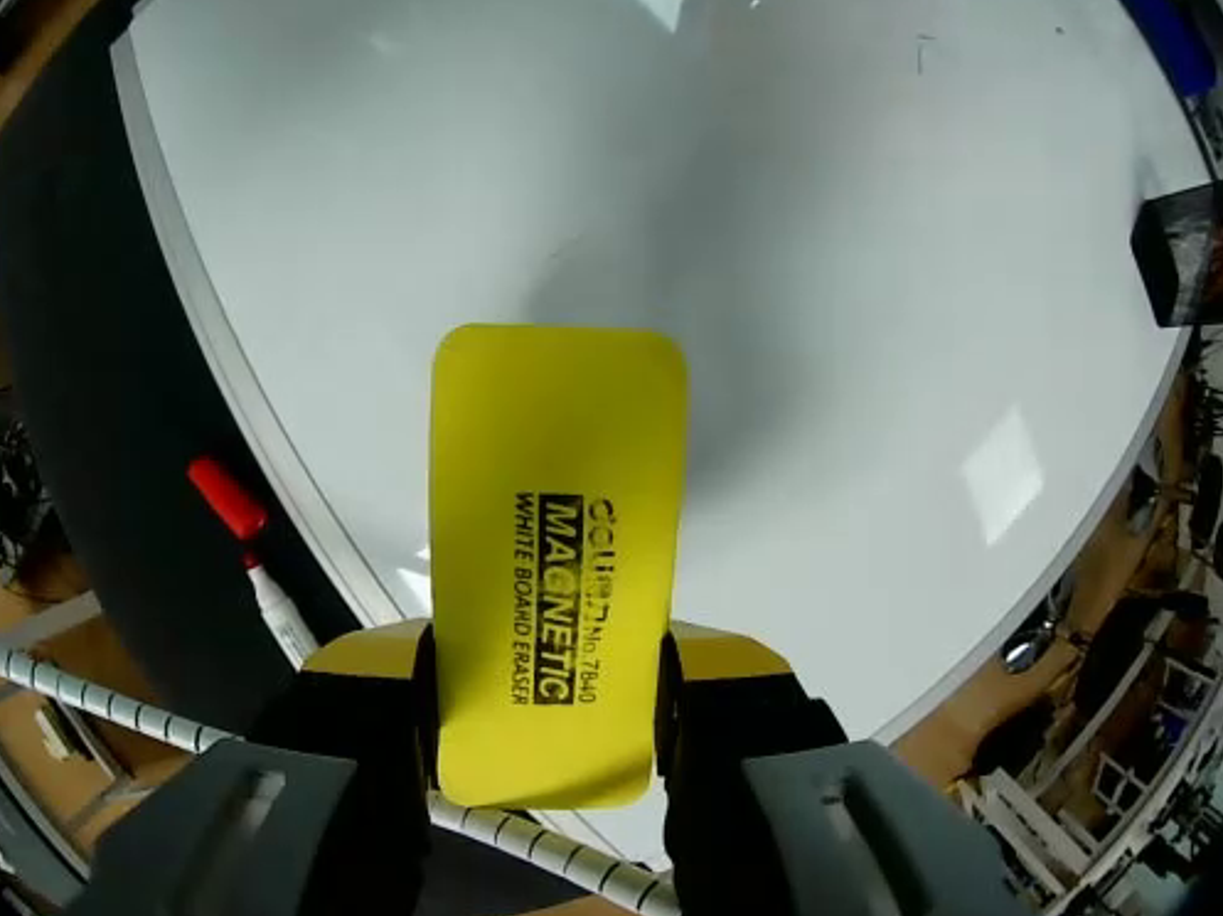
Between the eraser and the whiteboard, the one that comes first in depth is the eraser.
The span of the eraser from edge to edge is 4.5 centimetres.
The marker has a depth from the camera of 17.9 centimetres.
